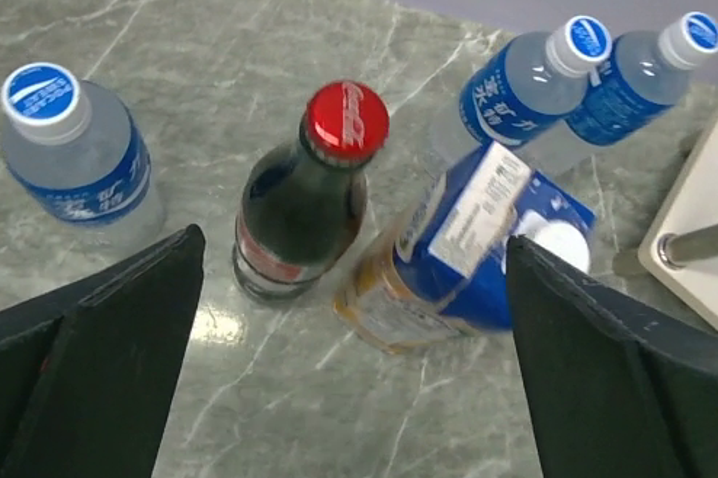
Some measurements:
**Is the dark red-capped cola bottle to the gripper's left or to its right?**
left

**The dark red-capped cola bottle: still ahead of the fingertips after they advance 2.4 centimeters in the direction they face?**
yes

